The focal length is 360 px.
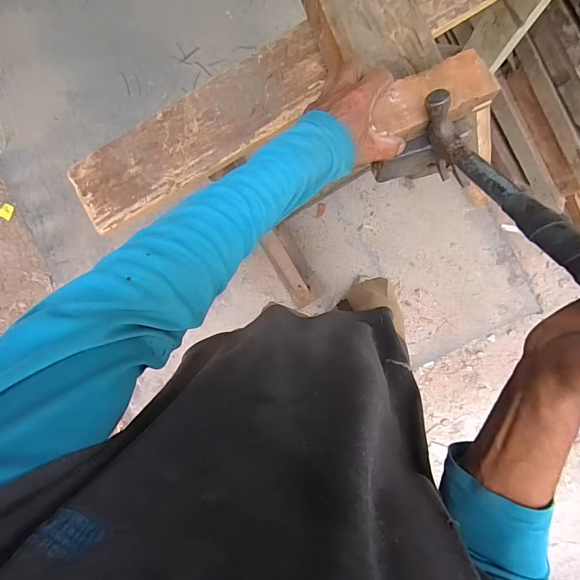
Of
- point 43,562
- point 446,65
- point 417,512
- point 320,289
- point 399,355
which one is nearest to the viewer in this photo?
point 43,562

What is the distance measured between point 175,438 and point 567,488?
1.61m

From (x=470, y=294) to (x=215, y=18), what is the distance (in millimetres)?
1372

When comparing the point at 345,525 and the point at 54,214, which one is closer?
the point at 345,525

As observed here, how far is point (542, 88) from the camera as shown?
1.01 metres

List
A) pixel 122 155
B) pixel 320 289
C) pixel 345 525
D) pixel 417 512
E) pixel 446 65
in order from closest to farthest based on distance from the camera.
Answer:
1. pixel 345 525
2. pixel 417 512
3. pixel 446 65
4. pixel 122 155
5. pixel 320 289

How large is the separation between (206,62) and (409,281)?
1.10 metres

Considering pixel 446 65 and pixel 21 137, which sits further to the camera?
pixel 21 137

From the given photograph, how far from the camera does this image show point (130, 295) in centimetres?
27.1

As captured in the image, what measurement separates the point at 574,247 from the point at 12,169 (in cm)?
170.4

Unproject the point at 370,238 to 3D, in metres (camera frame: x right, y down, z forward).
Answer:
(0.283, -0.182, 1.265)

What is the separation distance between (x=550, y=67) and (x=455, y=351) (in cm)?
86.9

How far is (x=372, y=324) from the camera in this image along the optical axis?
1.827 ft

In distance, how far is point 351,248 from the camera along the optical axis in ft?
4.18

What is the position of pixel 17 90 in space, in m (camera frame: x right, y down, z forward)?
(-1.023, -0.748, 1.351)

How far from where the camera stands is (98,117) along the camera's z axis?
4.519 ft

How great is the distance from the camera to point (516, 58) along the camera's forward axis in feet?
3.36

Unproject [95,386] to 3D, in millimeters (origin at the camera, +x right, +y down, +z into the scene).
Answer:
(-111, 55, 205)

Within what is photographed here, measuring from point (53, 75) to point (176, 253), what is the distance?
1.59 m

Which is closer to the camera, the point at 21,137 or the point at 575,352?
the point at 575,352

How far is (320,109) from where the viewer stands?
14.62 inches

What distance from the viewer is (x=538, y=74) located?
999 millimetres

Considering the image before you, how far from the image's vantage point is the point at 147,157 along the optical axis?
59.9cm
